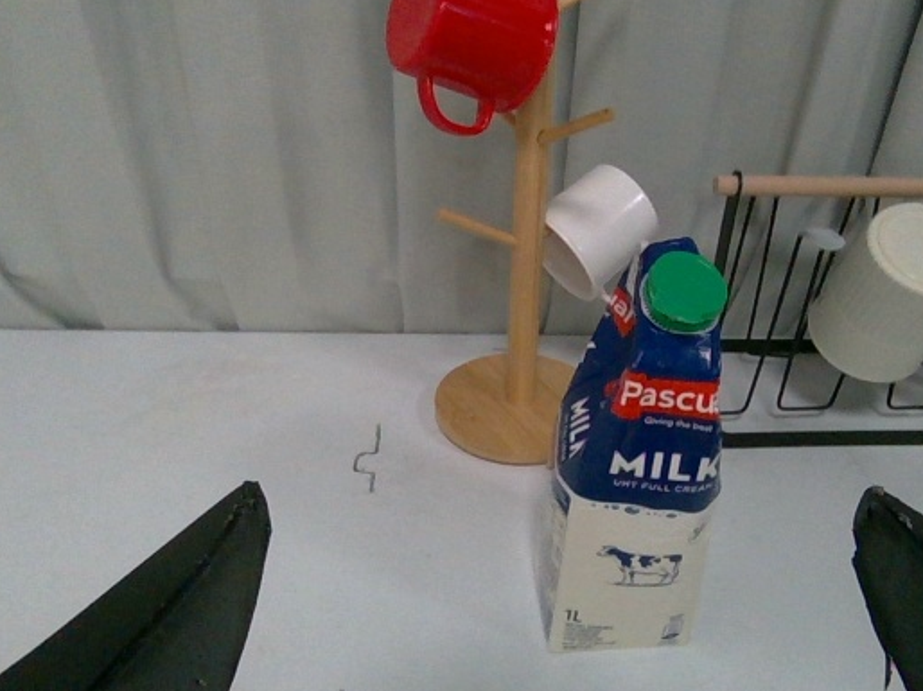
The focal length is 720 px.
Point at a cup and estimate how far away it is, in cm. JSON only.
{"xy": [473, 26], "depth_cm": 35.2}
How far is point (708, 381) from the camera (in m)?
0.270
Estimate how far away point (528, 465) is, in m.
0.489
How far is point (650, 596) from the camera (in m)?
0.337
